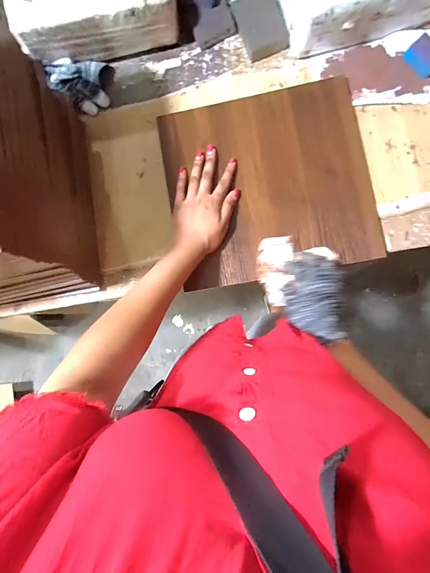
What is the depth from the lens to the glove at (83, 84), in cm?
54.8
